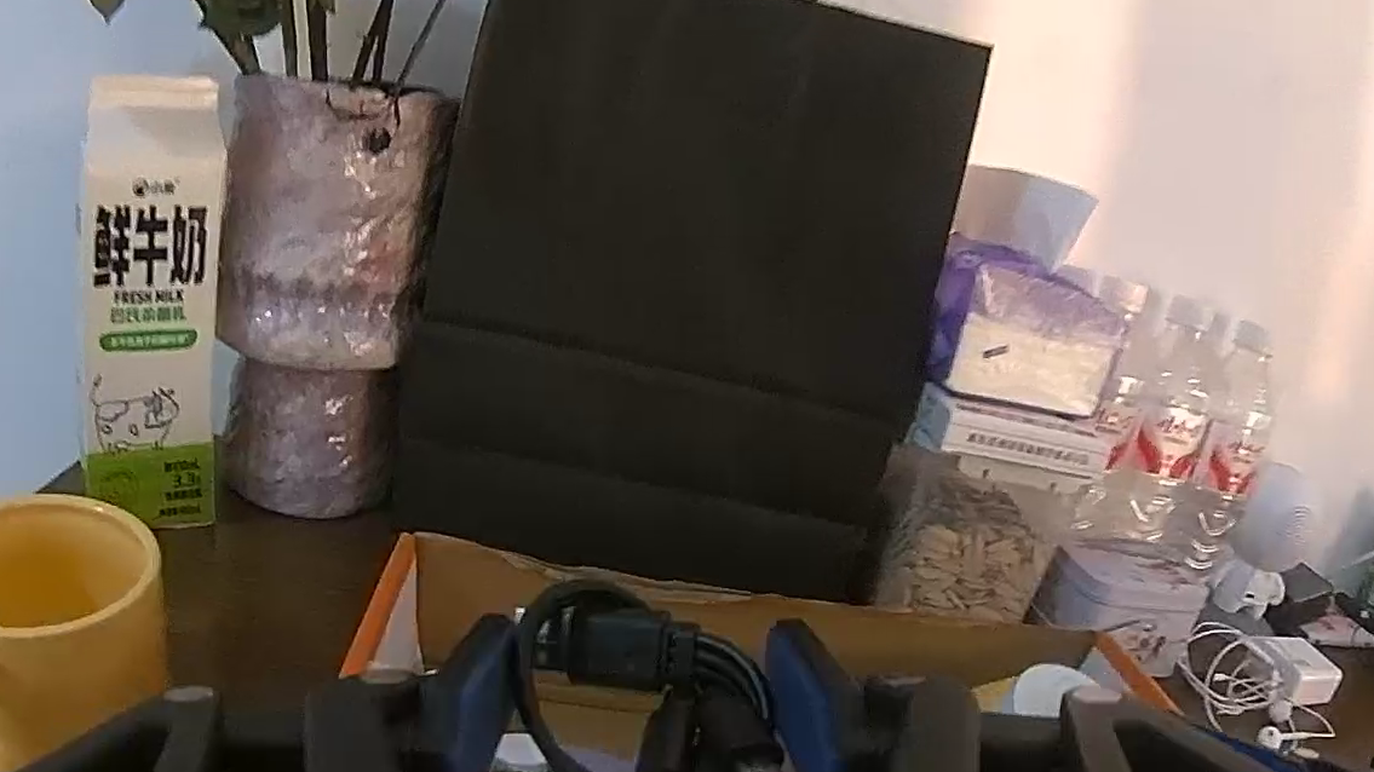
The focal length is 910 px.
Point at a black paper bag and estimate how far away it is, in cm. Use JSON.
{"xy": [691, 264], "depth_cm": 44.6}
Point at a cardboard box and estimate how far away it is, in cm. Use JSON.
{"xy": [1042, 647], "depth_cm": 39.2}
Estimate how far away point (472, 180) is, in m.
0.435
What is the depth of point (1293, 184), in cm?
53.7
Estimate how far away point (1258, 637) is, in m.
0.522
